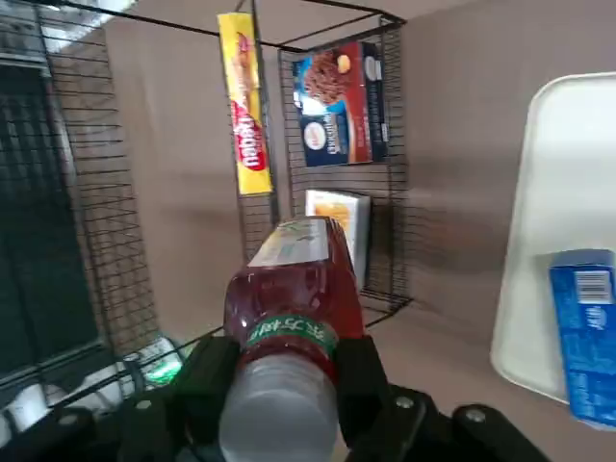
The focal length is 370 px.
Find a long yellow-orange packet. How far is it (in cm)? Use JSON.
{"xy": [242, 106], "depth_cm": 40.9}
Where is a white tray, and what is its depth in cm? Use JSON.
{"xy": [549, 173], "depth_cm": 42.0}
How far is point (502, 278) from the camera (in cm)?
47.9
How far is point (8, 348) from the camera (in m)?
1.496
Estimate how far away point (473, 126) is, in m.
0.463
